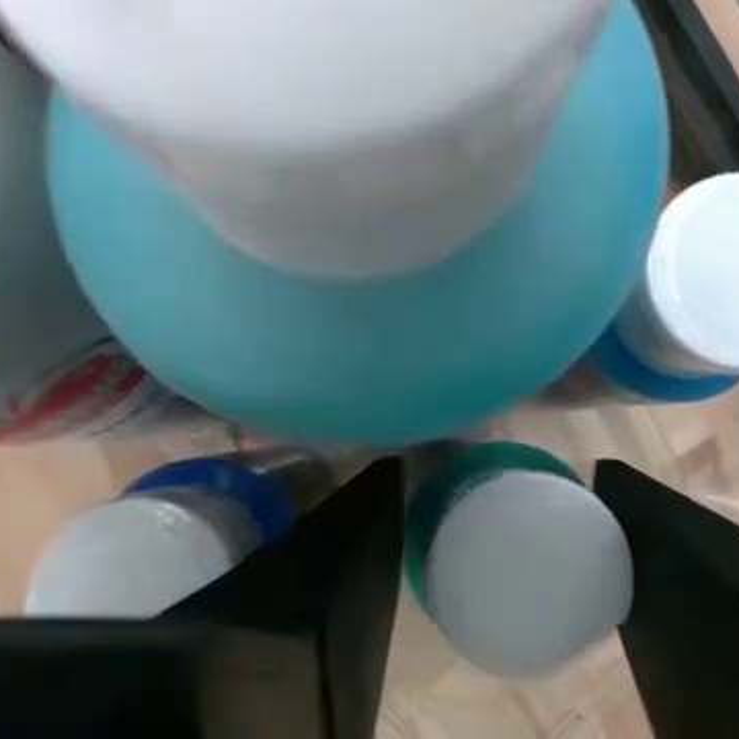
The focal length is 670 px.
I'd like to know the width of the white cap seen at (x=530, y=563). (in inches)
1 inch

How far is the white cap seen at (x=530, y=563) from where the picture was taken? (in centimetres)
8 centimetres

